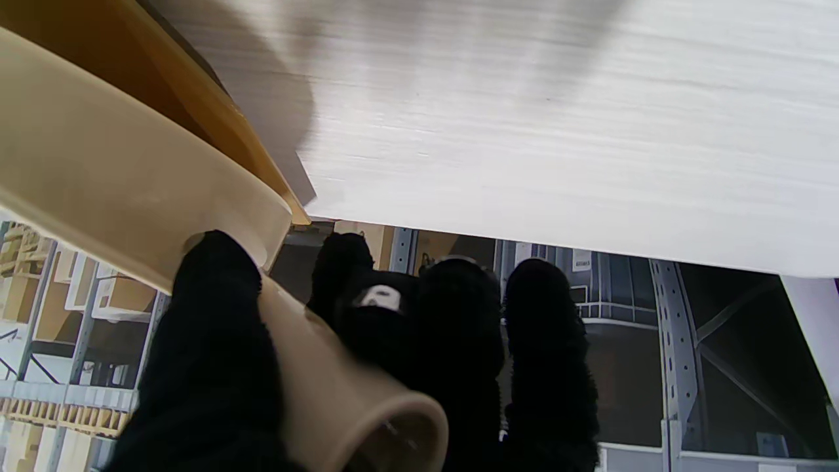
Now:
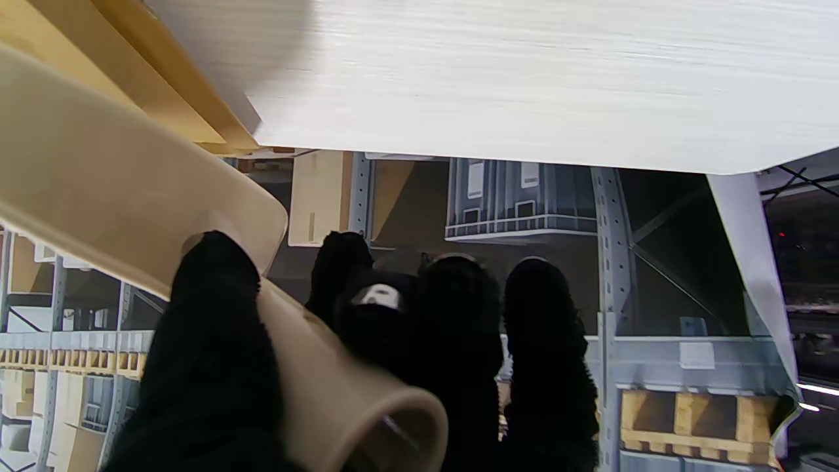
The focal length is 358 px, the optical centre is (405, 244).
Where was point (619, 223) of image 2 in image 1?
[681, 317]
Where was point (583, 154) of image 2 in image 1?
[651, 248]
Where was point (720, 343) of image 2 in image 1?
[806, 467]
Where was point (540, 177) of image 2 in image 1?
[593, 261]
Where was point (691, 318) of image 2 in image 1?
[769, 434]
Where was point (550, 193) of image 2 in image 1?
[604, 278]
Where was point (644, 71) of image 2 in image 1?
[749, 183]
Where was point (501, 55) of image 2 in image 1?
[591, 160]
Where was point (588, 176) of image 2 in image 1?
[646, 262]
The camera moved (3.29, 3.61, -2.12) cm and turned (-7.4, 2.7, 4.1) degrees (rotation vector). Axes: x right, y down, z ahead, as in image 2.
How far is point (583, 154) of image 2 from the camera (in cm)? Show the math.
Same point in image 1: (651, 248)
Lens distortion: small
Without the rotation = (651, 248) rotated by (7.4, -2.7, -4.1) degrees = (627, 185)
Disparity in x = 627 - 583 = 44 px
Pixels from centre = 627 - 405 = 222 px
Depth = (focal length * move right - pixels from centre * move ahead) / disparity = (358 * 3.29 - 222 * (-2.12)) / 44 = (1177.82 - (-470.64)) / 44 = 1648.46 / 44 = 37.5 cm
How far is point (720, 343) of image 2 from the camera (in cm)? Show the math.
Same point in image 1: (806, 467)
Lens distortion: too large to triangulate
Depth by eye: about 44.7 cm
